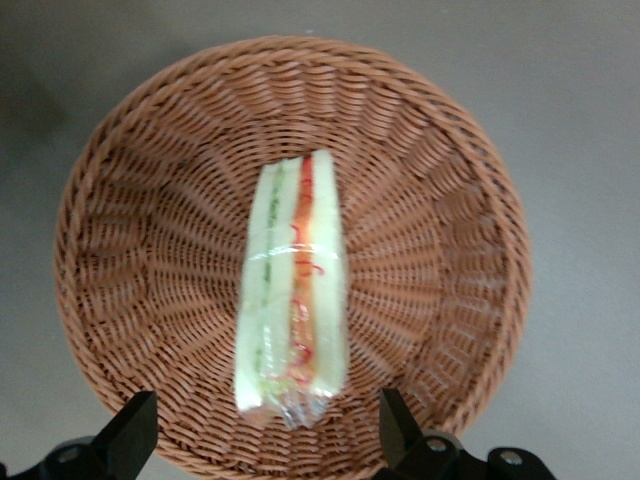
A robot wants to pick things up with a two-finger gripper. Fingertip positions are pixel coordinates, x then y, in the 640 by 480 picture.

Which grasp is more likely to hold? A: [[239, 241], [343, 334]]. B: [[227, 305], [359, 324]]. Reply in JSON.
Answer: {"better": "B", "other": "finger_hits_object"}

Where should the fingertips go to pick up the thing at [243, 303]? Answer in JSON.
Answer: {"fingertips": [[221, 289], [363, 288]]}

